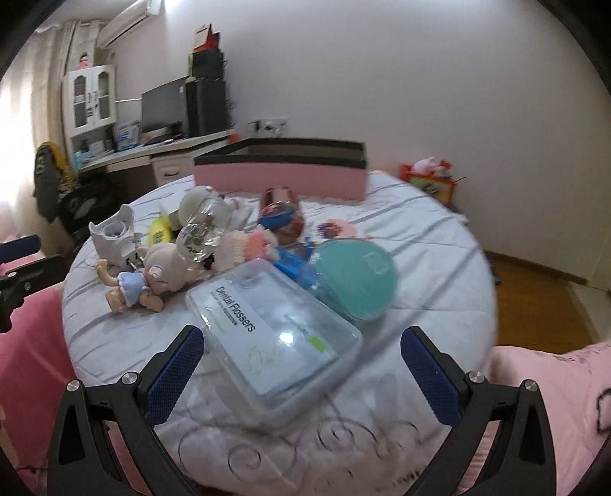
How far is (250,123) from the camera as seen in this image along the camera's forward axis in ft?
4.441

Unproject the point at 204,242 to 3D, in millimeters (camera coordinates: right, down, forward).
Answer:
(-73, -15, 168)

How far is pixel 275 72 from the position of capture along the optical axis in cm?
111.8

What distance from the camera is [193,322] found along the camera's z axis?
14.9cm

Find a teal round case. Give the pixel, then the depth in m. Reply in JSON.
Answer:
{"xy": [355, 280], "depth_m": 0.134}

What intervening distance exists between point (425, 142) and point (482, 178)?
0.480 m

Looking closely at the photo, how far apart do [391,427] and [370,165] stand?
149.1 centimetres

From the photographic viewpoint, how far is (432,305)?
0.162 meters

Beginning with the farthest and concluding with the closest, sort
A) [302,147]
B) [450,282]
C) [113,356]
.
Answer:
[302,147] → [450,282] → [113,356]

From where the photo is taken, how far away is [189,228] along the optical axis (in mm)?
164

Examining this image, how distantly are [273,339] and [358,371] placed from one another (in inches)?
2.17

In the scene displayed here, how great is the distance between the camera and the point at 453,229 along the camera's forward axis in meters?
0.269

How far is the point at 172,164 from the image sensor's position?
106.7 cm

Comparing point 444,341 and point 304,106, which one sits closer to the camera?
point 444,341

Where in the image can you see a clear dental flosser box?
(273, 332)

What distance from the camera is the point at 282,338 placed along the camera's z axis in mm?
107

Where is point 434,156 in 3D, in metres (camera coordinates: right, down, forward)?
(0.839, -0.657, 1.195)

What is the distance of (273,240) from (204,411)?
13.5 centimetres

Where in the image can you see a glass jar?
[198,236]

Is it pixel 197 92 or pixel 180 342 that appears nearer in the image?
pixel 180 342
